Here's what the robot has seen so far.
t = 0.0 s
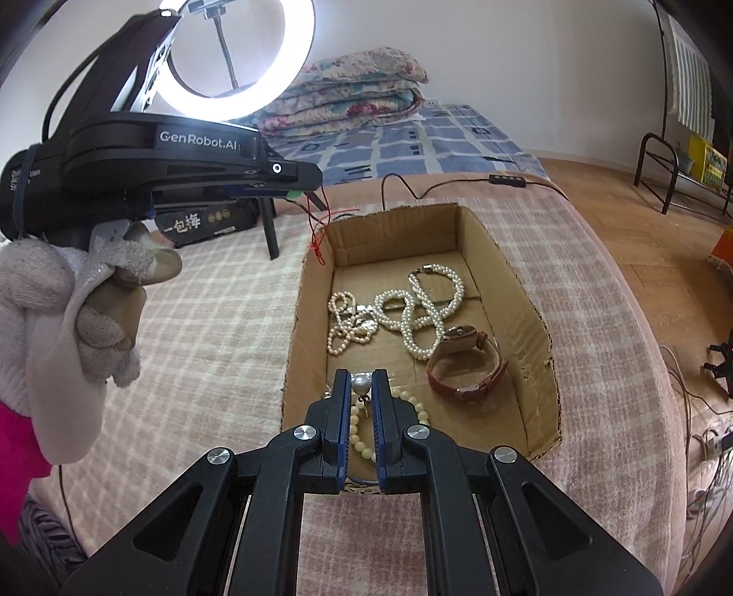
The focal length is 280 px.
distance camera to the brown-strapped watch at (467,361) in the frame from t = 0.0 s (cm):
22.0
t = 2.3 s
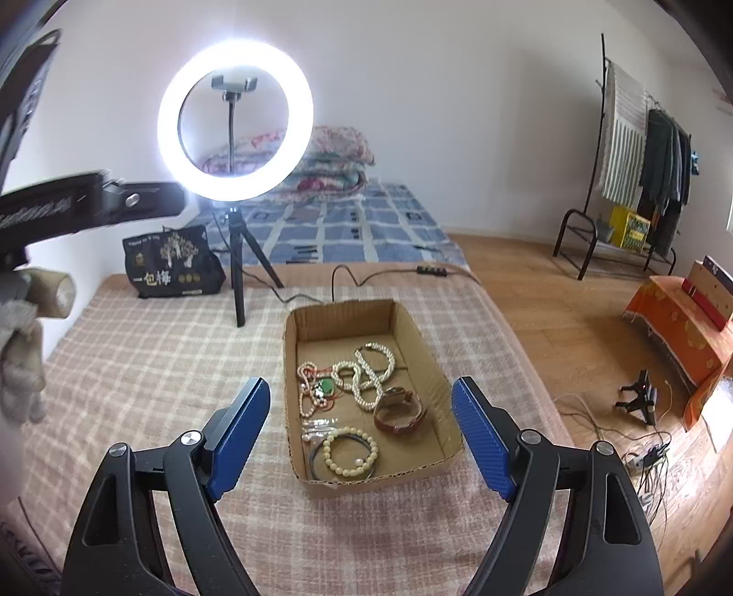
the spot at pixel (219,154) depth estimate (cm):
93.7
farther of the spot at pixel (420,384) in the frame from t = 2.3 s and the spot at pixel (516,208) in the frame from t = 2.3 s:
spot at pixel (516,208) in the frame from t = 2.3 s
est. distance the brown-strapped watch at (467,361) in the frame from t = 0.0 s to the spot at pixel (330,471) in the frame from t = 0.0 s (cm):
18.2
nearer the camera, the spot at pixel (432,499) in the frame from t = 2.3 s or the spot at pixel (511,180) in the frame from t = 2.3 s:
spot at pixel (432,499) in the frame from t = 2.3 s
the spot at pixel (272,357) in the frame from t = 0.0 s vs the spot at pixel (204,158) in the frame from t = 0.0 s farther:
spot at pixel (272,357) in the frame from t = 0.0 s
